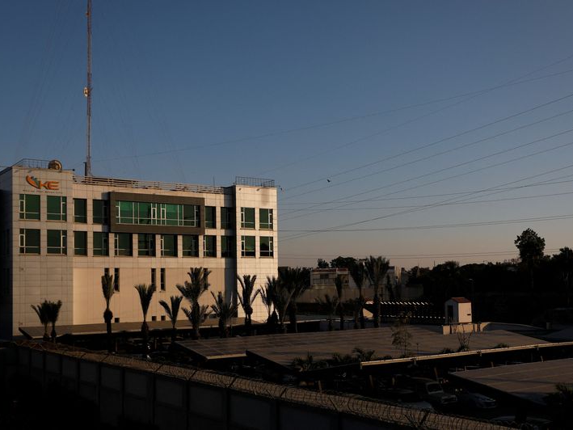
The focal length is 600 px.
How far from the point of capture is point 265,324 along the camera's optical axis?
71.5 metres

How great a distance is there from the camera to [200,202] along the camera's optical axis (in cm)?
7580

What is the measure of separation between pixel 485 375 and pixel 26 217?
167 ft

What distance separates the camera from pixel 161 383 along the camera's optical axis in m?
27.2

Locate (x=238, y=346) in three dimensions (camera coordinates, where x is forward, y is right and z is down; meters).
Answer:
(42.66, -3.44, 9.31)

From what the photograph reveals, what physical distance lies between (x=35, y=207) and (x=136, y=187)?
41.0ft

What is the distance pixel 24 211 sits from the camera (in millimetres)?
63315

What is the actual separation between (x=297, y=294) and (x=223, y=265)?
14186 mm

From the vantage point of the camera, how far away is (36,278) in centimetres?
6328

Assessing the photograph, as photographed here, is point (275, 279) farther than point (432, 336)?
Yes

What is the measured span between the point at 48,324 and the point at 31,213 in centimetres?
1189

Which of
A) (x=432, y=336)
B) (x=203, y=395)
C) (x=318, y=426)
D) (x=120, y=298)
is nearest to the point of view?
(x=318, y=426)

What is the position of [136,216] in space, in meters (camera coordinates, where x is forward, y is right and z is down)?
(70.98, -17.79, 0.15)

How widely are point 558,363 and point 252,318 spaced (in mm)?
46972

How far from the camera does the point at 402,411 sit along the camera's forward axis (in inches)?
701

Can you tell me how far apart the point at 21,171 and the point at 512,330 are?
2161 inches

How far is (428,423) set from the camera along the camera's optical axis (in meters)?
15.9

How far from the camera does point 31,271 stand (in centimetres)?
6308

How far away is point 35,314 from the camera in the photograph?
63.1m

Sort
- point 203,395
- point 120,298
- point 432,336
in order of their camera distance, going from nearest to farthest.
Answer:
point 203,395
point 432,336
point 120,298

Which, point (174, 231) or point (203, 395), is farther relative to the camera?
point (174, 231)

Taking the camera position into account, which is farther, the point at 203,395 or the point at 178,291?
the point at 178,291

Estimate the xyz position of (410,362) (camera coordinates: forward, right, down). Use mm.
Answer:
(36810, 7520, 8975)
